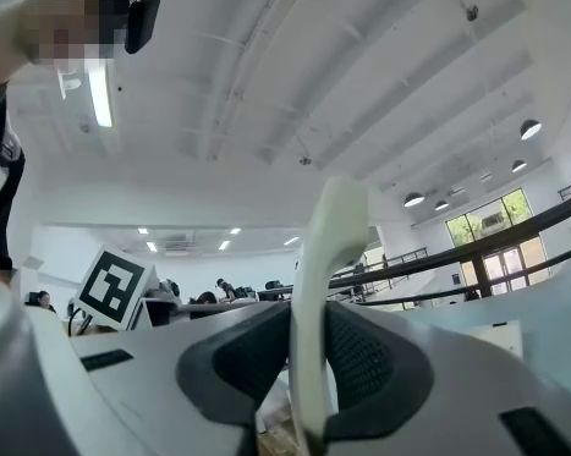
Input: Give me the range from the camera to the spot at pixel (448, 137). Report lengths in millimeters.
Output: 3362 millimeters.
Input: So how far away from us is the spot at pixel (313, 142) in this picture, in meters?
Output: 3.837 meters.
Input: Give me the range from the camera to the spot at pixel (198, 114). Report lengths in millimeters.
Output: 2650 millimeters.
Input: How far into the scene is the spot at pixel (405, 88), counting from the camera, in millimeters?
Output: 2412 millimeters.
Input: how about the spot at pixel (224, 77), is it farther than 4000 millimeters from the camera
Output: Nope.
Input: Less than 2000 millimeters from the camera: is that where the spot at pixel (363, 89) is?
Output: Nope.
